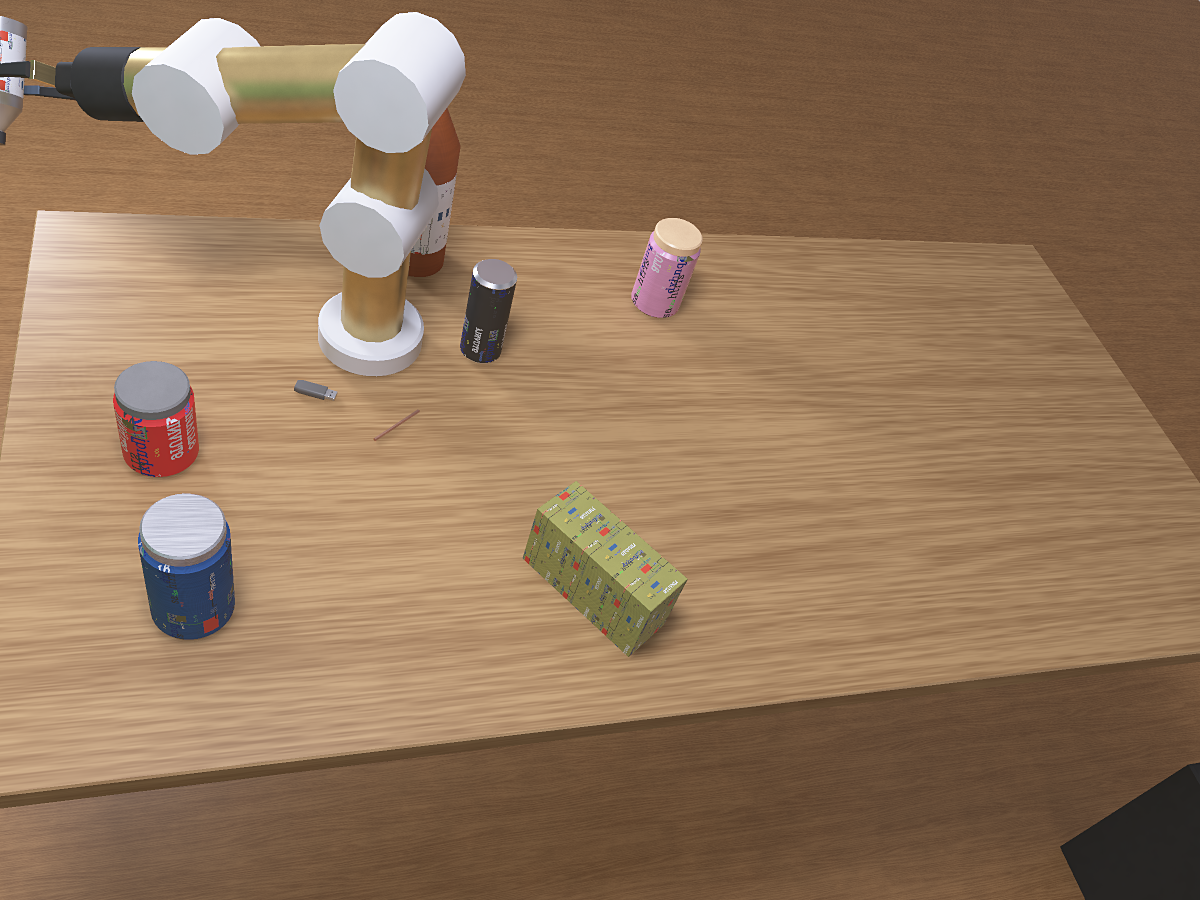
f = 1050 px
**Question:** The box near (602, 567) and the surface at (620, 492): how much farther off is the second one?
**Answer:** 0.6 feet

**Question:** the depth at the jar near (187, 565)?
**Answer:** 3.0 feet

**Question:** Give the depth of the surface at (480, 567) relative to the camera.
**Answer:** 3.7 feet

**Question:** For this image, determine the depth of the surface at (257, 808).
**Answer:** 5.8 feet

